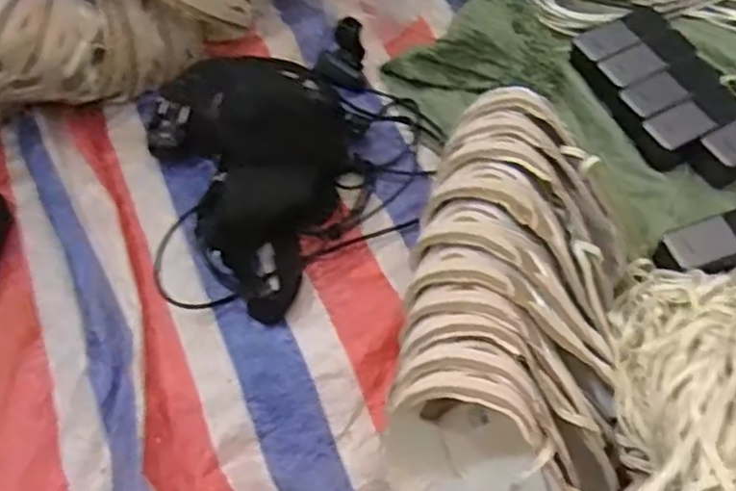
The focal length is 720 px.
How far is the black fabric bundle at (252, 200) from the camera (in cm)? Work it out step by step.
Edges: (257, 56), (259, 321)
True span ≈ 31.8 cm
Apparent span = √((259 - 257)² + (321 - 56)²) = 265 px
Depth = focal length × true span / apparent span = 720 × 31.8 / 265 = 86.4 cm
